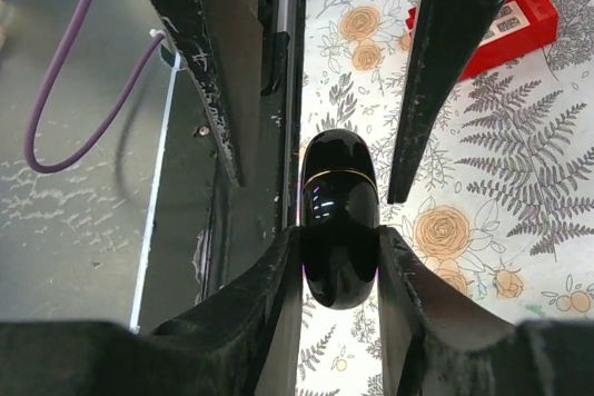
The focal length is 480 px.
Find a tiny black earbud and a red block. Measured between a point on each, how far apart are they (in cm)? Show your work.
Tiny black earbud: pixel (339, 220), depth ≈ 12.8 cm
Red block: pixel (523, 31), depth ≈ 35.7 cm
Difference in the image plane ≈ 18.1 cm
Depth difference = 35.7 − 12.8 = 22.9 cm
Total distance = √(difference in the image plane² + depth difference²) = √(18.1² + 22.9²) = 29.2 cm
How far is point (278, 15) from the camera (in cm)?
48.1
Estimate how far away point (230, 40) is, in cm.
13.4
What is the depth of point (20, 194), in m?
0.500
